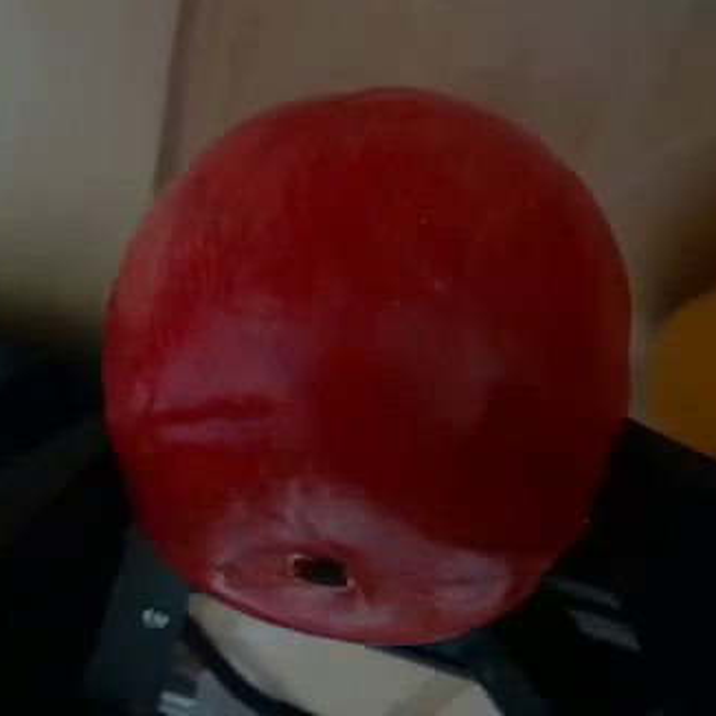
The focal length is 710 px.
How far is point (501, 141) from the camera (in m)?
0.085
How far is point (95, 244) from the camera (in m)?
0.186
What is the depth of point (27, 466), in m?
0.083
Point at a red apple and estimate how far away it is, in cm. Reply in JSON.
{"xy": [359, 365], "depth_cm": 7.8}
